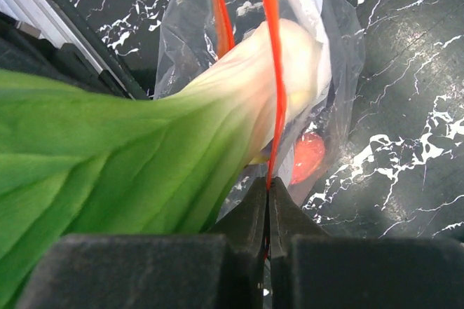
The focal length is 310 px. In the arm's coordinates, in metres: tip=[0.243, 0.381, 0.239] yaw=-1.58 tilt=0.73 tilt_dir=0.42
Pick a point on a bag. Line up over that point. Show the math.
Bag: at (181, 65)
Going straight down, the gripper lands at: (329, 119)
Gap right in the picture ≈ -0.199 m
Gap up in the picture ≈ 0.064 m
Picture right, in the arm's axes = (cos(yaw), sin(yaw)) = (cos(-1.58), sin(-1.58)) = (-0.009, -1.000)
Picture up, in the arm's axes = (-sin(yaw), cos(yaw)) = (1.000, -0.009)
Move = gap right · picture right + gap up · picture up = -0.199 · (-0.009, -1.000) + 0.064 · (1.000, -0.009) = (0.066, 0.198) m
New position = tip + move = (0.243, 0.381) + (0.066, 0.198) = (0.309, 0.579) m
Length of the move = √(0.066² + 0.198²) = 0.209 m
Already lined up (within 0.02 m)? 0.209 ≥ 0.02, so no
